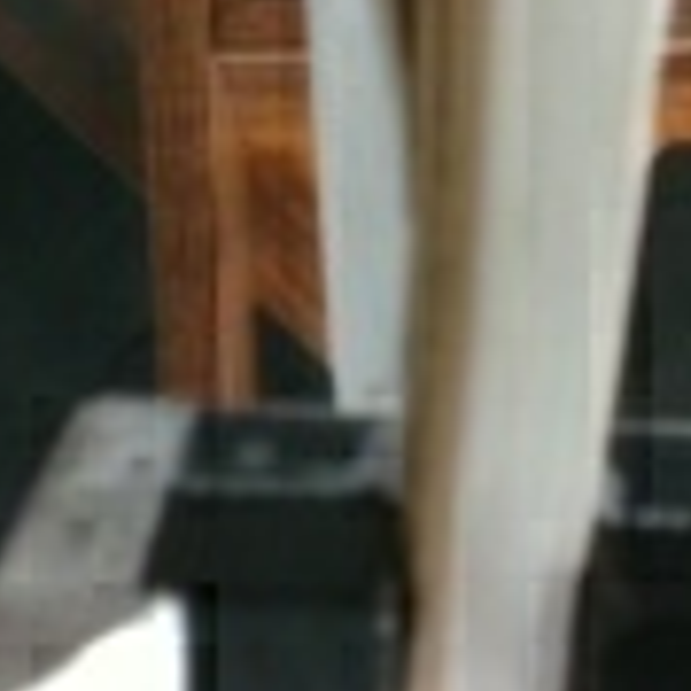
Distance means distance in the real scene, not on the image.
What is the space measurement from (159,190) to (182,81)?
1.9 cm

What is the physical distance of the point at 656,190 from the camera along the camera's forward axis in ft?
1.854

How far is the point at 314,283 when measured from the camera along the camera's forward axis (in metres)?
0.372

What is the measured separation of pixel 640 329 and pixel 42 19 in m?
0.341

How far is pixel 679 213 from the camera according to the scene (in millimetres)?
566

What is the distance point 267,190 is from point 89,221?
313 mm

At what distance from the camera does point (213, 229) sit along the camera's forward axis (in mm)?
211

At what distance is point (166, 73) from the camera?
0.209 meters

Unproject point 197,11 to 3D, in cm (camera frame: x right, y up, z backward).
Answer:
(-2.6, 5.8, -20.8)

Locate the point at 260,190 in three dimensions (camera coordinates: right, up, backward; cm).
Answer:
(-2.7, 4.9, -37.1)

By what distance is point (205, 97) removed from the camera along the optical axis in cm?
20.9

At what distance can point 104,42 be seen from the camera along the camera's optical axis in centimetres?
36.3

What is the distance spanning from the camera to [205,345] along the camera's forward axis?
0.698 ft

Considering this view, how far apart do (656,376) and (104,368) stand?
0.311 meters

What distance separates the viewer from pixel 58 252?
0.669 m

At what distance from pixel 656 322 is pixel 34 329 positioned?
348 millimetres

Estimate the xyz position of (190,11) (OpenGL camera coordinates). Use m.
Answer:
(-0.027, 0.058, -0.208)
